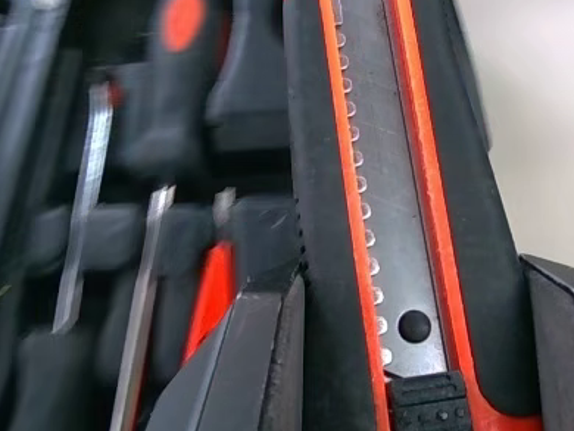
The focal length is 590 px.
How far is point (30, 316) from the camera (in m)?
0.16
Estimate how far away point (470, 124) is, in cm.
11.2
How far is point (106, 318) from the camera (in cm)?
16.1
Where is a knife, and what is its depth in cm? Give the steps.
Location: (389, 215)
Edge pixels: (302, 238), (510, 233)
Apparent size = √((510 − 302)² + (238 − 233)²) = 208 px
Physical size ≈ 3.6 cm
Depth = focal length × physical size ÷ apparent size = 590 × 3.6 ÷ 208 = 10.2 cm
